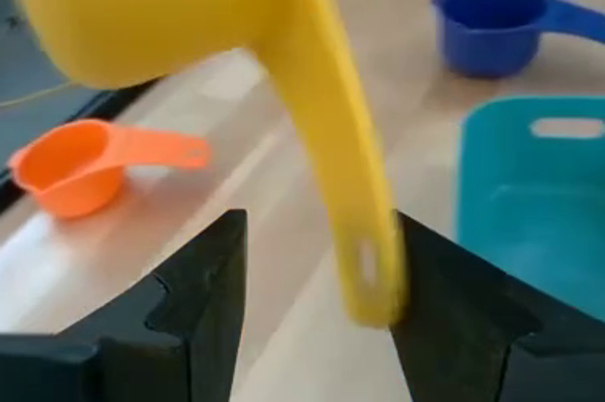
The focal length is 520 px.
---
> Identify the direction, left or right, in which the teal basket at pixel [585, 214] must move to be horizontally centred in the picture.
Left.
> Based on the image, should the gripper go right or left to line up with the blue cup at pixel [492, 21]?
Right.
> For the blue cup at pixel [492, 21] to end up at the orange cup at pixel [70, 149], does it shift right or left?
Left.
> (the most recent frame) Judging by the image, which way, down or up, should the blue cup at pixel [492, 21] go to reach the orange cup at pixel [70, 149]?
Down.
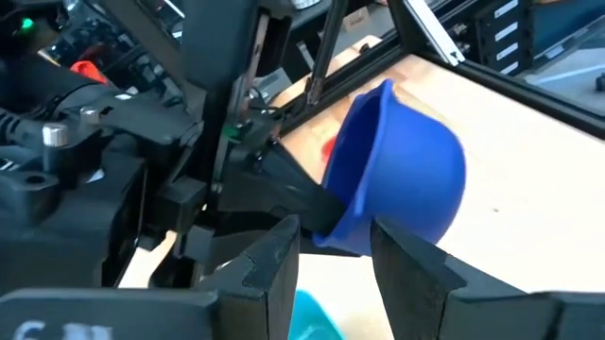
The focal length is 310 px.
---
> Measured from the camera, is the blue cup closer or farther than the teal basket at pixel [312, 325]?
Closer.
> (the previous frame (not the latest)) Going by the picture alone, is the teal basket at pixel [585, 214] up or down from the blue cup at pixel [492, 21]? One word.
Down.
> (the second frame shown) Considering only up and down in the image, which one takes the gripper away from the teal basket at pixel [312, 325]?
Up.
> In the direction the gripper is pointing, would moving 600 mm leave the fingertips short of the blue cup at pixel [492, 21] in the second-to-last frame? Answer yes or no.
No.
